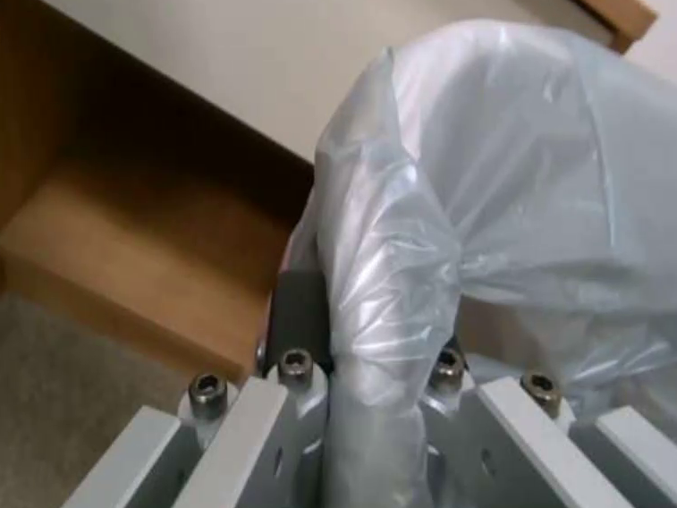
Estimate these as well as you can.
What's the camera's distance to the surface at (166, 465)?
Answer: 3.1 in.
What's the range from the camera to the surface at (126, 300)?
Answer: 17.0 in.
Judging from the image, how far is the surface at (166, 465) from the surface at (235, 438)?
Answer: 0.6 in.
